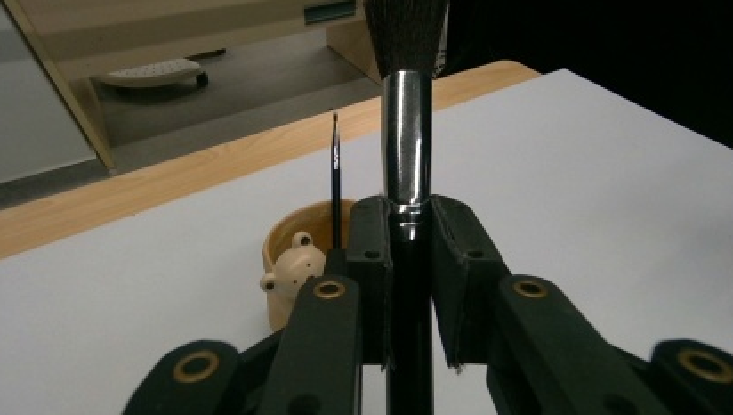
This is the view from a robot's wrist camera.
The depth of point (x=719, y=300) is 29.3 cm.
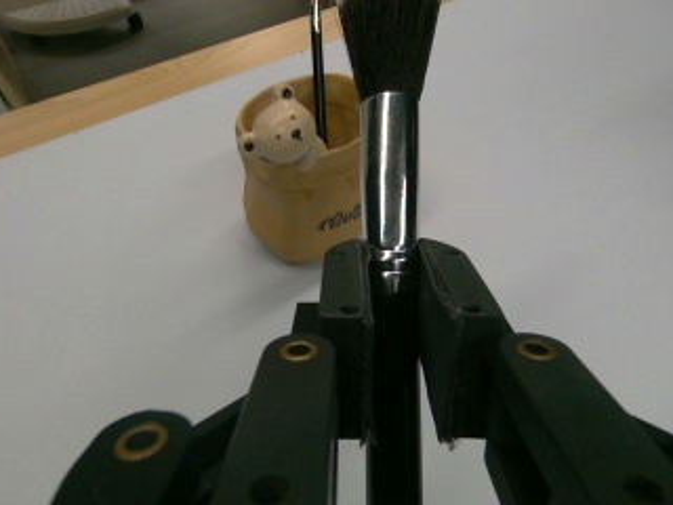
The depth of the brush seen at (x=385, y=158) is 8.8 cm.
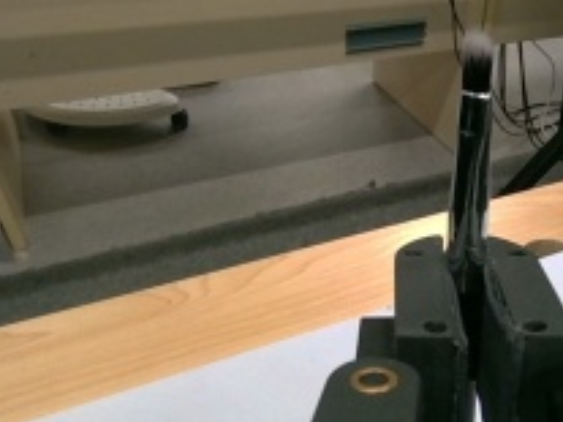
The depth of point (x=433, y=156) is 169.3 cm.
